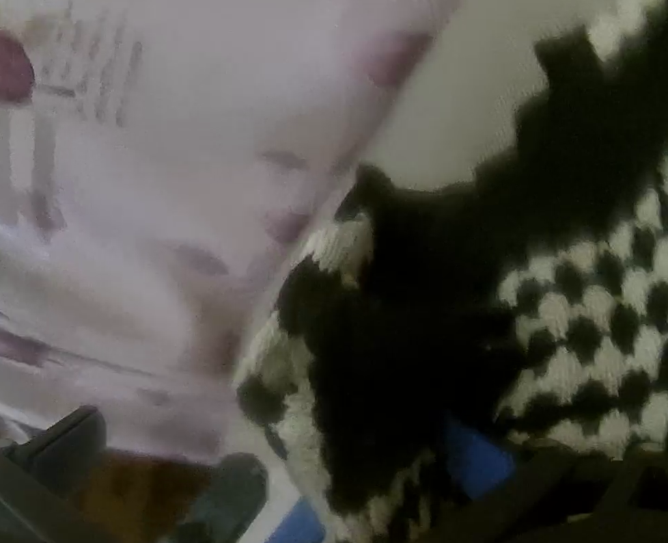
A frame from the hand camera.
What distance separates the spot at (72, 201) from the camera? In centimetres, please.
54.7 cm.
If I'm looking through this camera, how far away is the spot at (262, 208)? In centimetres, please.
56.3 cm.
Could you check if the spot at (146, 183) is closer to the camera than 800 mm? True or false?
True.
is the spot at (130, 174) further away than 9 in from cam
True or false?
True.
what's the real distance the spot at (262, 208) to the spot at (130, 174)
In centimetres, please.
15.1 cm.
